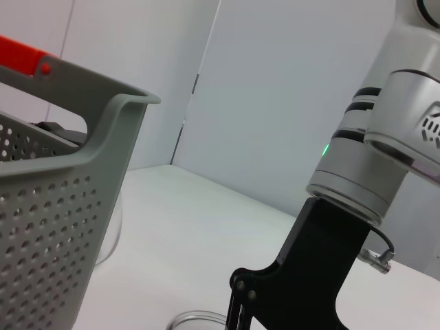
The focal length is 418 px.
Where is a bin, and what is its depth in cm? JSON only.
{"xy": [62, 179], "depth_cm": 22.0}
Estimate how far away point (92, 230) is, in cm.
27.4
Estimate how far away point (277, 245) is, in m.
0.636
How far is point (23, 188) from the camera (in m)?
0.196
